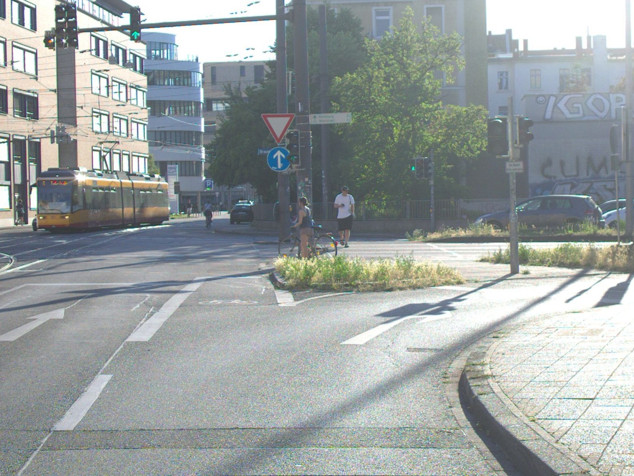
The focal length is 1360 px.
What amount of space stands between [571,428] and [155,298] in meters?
13.4

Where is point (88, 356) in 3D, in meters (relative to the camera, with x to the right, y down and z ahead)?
(-2.29, 1.17, 13.58)

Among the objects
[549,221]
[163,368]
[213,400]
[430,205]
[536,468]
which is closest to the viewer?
[536,468]

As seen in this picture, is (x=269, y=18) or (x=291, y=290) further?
(x=269, y=18)

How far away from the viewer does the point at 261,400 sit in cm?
1067

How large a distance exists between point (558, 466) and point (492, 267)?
2171 centimetres

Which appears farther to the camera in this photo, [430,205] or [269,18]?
[430,205]

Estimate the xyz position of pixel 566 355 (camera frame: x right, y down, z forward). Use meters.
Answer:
(2.34, 1.09, 12.74)

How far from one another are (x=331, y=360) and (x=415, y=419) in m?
3.54

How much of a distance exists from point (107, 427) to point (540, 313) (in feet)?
32.9

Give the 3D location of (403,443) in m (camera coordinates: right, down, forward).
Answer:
(0.56, 1.32, 8.80)

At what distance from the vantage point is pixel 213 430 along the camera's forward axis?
9.33 m

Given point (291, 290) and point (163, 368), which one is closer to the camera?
point (163, 368)

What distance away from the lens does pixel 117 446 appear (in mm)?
8654

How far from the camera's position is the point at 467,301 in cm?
2076

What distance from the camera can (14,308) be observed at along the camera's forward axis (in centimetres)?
1990

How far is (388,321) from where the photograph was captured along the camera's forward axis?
1748cm

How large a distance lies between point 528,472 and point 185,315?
10.9 meters

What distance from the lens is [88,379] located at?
38.9ft

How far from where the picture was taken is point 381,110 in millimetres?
60120

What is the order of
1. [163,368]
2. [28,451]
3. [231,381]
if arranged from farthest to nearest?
[163,368] → [231,381] → [28,451]

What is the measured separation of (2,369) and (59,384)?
1333mm

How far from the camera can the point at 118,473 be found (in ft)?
25.7
